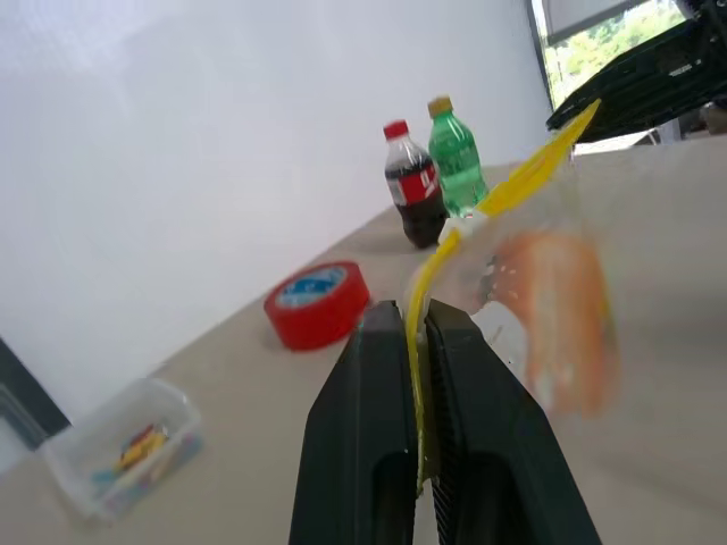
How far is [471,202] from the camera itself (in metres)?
0.569

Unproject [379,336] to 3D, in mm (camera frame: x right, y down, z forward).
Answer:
(3, 10, 75)

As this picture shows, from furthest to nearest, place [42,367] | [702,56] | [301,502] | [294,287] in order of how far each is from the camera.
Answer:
[42,367], [294,287], [702,56], [301,502]

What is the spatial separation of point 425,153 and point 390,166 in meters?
0.043

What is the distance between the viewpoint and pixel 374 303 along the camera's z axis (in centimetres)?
47.5

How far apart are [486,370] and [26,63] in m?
0.760

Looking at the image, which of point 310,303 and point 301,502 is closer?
point 301,502

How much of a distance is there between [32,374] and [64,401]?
60 millimetres

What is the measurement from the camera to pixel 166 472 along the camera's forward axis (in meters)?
0.338

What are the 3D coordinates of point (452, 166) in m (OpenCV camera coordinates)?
(0.108, -0.133, 0.543)

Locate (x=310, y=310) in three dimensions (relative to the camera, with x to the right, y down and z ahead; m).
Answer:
(-0.050, 0.033, 0.425)

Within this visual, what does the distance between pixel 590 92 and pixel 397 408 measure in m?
0.202

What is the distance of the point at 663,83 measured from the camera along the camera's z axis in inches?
7.30

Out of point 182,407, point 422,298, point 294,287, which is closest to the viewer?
point 422,298

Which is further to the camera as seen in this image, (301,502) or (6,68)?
(6,68)

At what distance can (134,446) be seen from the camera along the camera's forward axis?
37.3 centimetres

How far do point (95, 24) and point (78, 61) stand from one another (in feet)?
0.198

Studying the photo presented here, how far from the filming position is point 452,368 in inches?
2.71

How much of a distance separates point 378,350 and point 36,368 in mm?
746

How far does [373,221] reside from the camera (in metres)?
0.701

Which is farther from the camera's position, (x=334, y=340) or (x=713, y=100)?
(x=334, y=340)

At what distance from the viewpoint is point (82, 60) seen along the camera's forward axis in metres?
0.622

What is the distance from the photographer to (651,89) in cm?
18.8
